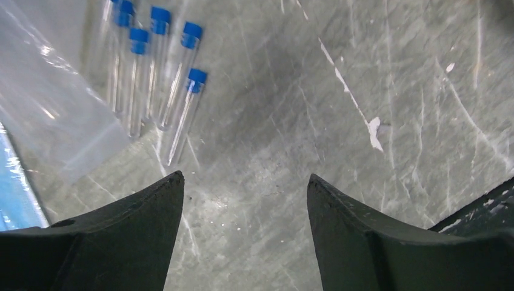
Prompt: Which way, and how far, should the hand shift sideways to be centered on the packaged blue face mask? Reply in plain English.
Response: It's 195mm left.

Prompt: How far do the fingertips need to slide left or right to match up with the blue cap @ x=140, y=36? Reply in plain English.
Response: 78mm left or so.

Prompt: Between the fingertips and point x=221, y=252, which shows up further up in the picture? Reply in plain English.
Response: The fingertips are further up in the picture.

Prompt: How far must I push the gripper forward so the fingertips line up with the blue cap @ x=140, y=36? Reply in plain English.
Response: Roughly 98mm.

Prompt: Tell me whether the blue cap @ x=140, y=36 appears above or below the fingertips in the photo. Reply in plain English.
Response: The blue cap @ x=140, y=36 appears above the fingertips in the photo.

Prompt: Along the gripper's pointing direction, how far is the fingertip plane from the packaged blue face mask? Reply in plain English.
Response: 13mm.

